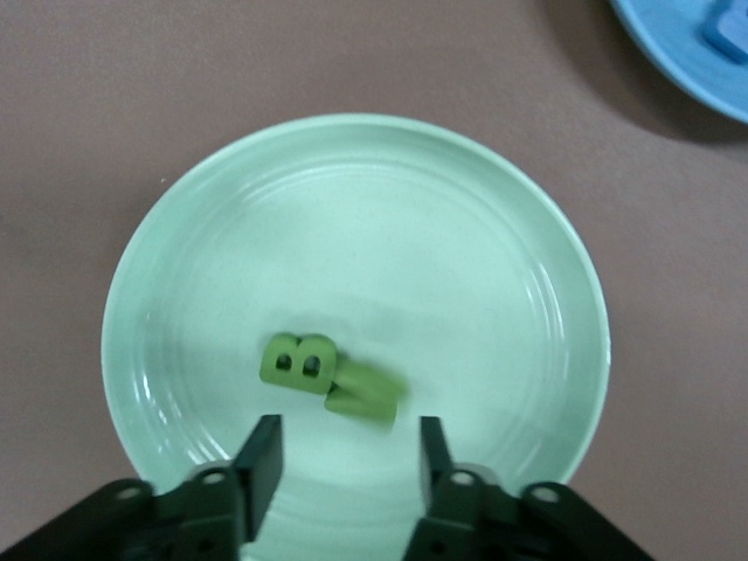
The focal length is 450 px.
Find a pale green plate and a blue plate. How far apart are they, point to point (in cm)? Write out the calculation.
Pale green plate: at (409, 234), depth ~ 18.5 cm
Blue plate: at (690, 59), depth ~ 16.6 cm
Offset in the image plane ~ 12.0 cm
Depth offset = 18.5 - 16.6 = 1.9 cm
Total distance = sqrt(offset in the image plane**2 + depth offset**2) = sqrt(12.0**2 + 1.9**2) = 12.1 cm
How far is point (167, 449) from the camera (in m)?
0.19
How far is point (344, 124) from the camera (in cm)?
15.4
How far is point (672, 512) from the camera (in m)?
0.23
